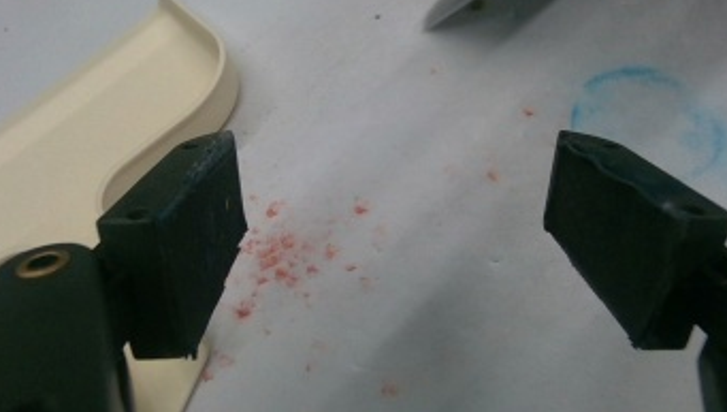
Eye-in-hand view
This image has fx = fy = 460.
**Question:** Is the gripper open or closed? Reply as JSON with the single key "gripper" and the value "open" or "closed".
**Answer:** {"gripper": "open"}

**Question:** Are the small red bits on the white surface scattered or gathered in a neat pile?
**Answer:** Scattered loosely

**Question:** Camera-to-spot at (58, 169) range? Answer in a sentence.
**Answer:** The camera sees the spot at (58, 169) at a depth of 20.2 cm.

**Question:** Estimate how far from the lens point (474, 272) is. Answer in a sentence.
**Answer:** Point (474, 272) lies at roughly 14.0 cm from the camera.

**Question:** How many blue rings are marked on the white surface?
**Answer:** There is one blue ring marked on the surface.

